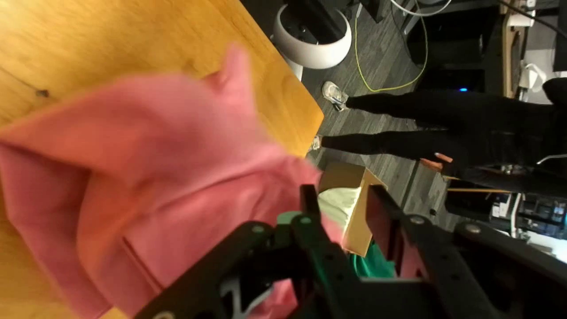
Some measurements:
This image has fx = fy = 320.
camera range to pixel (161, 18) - 221mm
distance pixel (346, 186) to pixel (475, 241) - 1552mm
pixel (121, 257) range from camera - 163mm
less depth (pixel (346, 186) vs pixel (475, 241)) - Pixel (475, 241)
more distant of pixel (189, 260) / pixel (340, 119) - Pixel (340, 119)
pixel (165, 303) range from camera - 84mm
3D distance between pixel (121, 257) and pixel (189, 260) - 34mm
